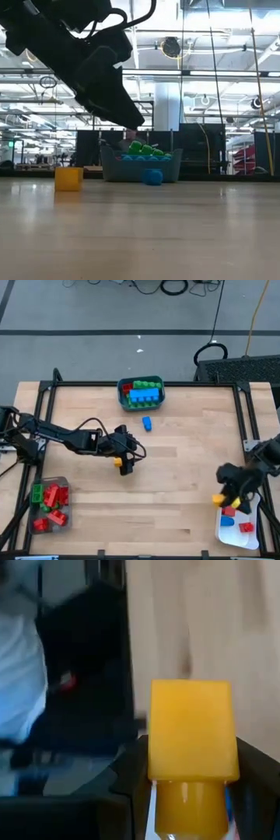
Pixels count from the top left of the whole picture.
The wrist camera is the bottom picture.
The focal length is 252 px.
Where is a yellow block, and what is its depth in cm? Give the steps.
Position in the image: (192, 728)
Endpoints: (147, 759), (238, 759)
Size in the image = 238 − 147 = 91 px
Physical size ≈ 3.0 cm
Depth = focal length × physical size / size in the image = 252 × 3.0 / 91 = 8.3 cm
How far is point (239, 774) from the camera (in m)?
0.08
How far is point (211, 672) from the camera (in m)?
0.28
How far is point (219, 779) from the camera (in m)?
0.08
